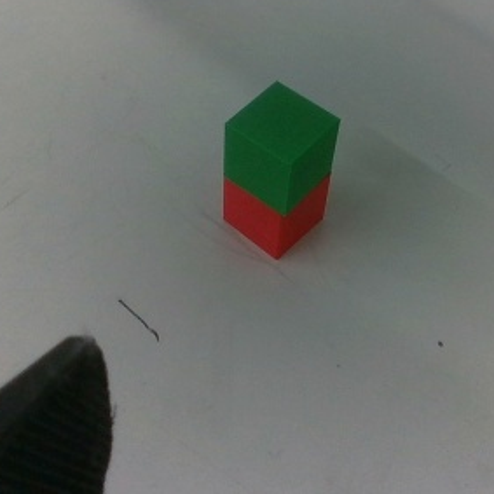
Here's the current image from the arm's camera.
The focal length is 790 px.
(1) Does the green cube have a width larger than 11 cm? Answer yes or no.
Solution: no
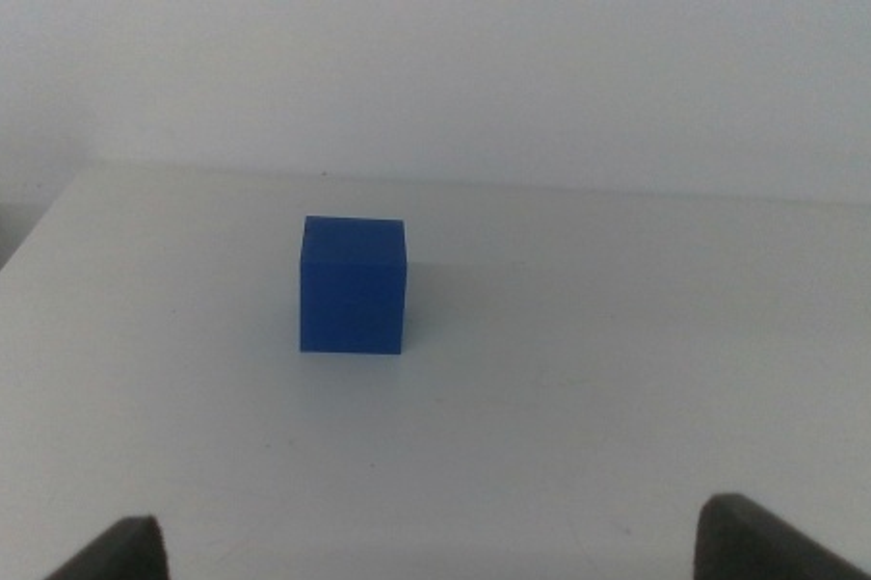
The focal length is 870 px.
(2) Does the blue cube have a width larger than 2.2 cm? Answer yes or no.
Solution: yes
